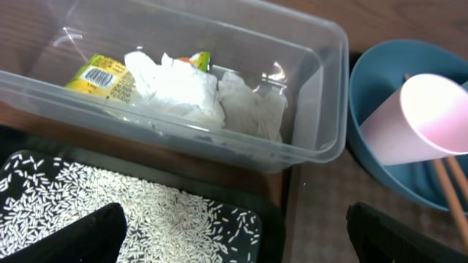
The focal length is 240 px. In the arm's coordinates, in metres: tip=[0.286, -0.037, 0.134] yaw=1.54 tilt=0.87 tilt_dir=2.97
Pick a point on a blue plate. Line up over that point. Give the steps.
Blue plate: at (398, 58)
Going straight down, the gripper lands at: (210, 224)
Error right in the picture ≈ 0.227 m
Error up in the picture ≈ 0.198 m
Picture right, in the arm's axes = (cos(yaw), sin(yaw)) = (cos(1.54), sin(1.54)) = (0.031, 1.000)
Picture up, in the arm's axes = (-sin(yaw), cos(yaw)) = (-1.000, 0.031)
Move = error right × picture right + error up × picture up = 0.227 × (0.031, 1.000) + 0.198 × (-1.000, 0.031) = (-0.191, 0.233) m
New position = tip + move = (0.286, -0.037) + (-0.191, 0.233) = (0.095, 0.196) m
Length of the move = √((-0.191)² + 0.233²) = 0.301 m
Lined up already (within 0.02 m)? 0.301 ≥ 0.02, so no
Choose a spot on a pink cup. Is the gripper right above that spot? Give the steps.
Pink cup: at (414, 128)
Going straight down, the gripper lands at: (210, 224)
Error right in the picture ≈ 0.156 m
Error up in the picture ≈ 0.071 m
Picture right, in the arm's axes = (cos(yaw), sin(yaw)) = (cos(1.54), sin(1.54)) = (0.031, 1.000)
Picture up, in the arm's axes = (-sin(yaw), cos(yaw)) = (-1.000, 0.031)
Move = error right × picture right + error up × picture up = 0.156 × (0.031, 1.000) + 0.071 × (-1.000, 0.031) = (-0.066, 0.158) m
New position = tip + move = (0.286, -0.037) + (-0.066, 0.158) = (0.220, 0.121) m
Length of the move = √((-0.066)² + 0.158²) = 0.171 m
Lined up (within 0.02 m)? 0.171 ≥ 0.02, so no
